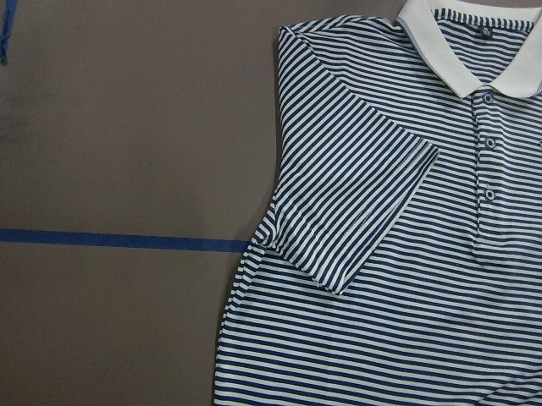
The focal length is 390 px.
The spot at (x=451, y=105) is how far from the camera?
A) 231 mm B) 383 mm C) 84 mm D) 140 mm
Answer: B
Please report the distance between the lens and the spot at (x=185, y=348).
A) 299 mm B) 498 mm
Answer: A
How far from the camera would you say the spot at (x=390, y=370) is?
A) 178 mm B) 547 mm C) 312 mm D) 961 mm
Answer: C
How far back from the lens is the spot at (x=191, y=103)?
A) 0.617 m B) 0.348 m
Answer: B
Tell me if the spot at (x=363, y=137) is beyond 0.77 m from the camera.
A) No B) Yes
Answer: A
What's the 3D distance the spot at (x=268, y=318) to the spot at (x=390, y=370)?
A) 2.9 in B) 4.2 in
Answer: B
